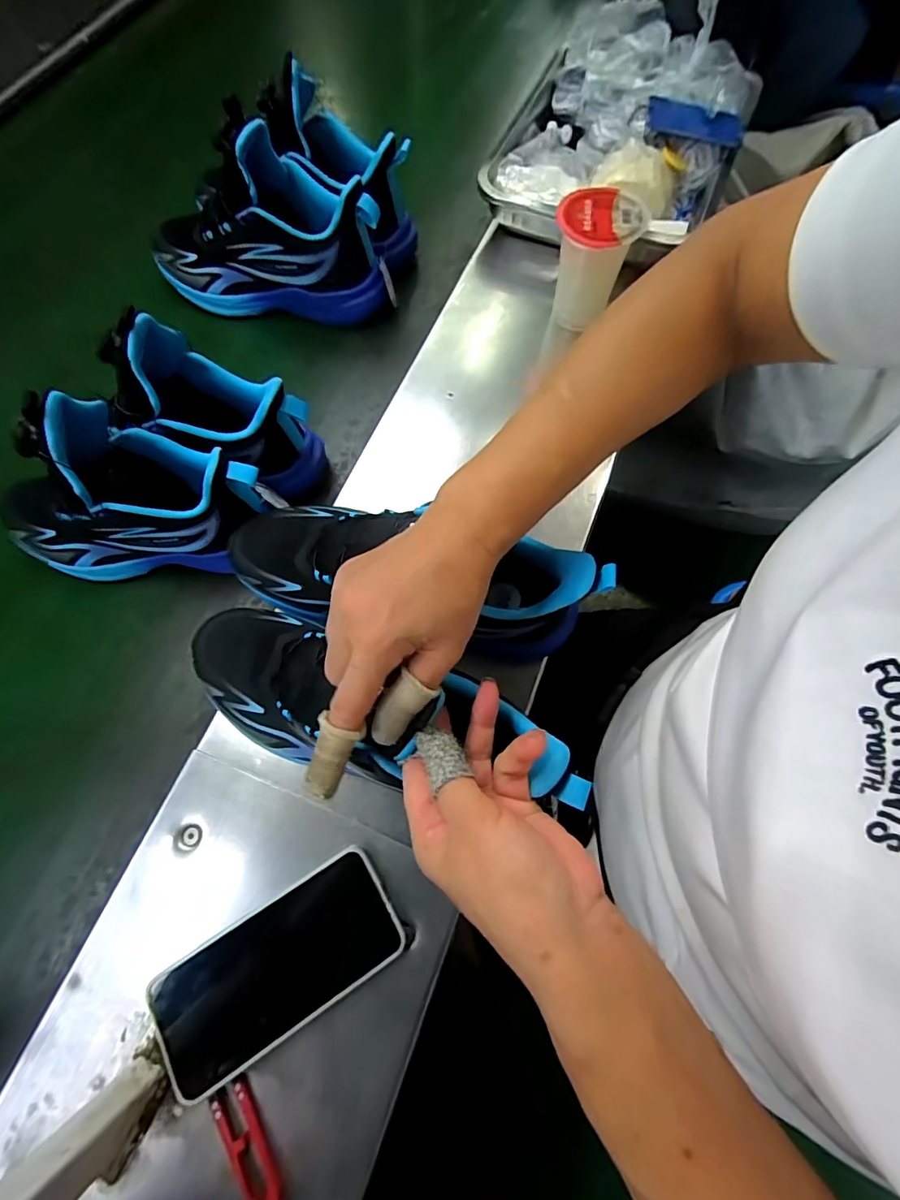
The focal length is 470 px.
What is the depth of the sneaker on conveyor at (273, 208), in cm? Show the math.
Edges: (156, 264), (385, 264)
Real size across the line of sight ≈ 24.9 cm
Size in pixels = 385 − 156 = 229 px
Distance from the camera = focal length × real size / size in pixels = 470 × 24.9 / 229 = 51.1 cm
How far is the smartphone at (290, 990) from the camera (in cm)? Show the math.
Edges: (161, 1058), (391, 902)
Real size across the line of sight ≈ 18.6 cm
Size in pixels = √((391 − 161)² + (1058 − 902)²) = 278 px
Distance from the camera = focal length × real size / size in pixels = 470 × 18.6 / 278 = 31.4 cm
